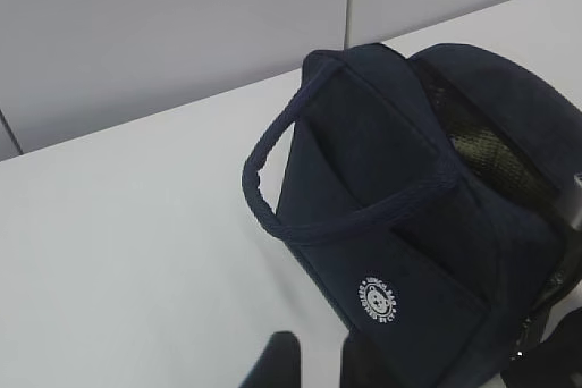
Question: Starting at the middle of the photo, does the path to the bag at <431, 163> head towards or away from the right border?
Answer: towards

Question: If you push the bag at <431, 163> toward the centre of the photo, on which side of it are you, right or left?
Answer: right

